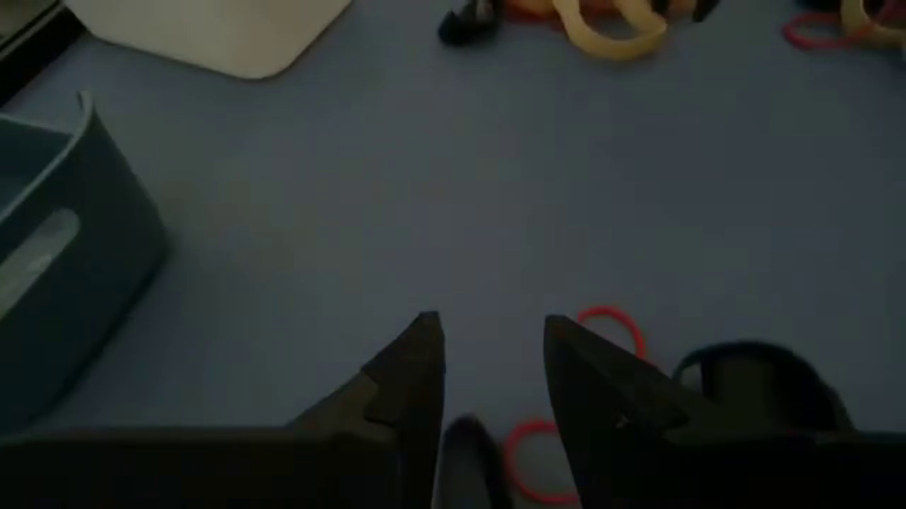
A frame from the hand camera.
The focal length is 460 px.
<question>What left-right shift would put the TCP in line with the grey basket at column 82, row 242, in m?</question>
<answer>Approximately 0.159 metres left.</answer>
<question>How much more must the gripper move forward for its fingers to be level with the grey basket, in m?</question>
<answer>About 0.075 metres along the axis.</answer>
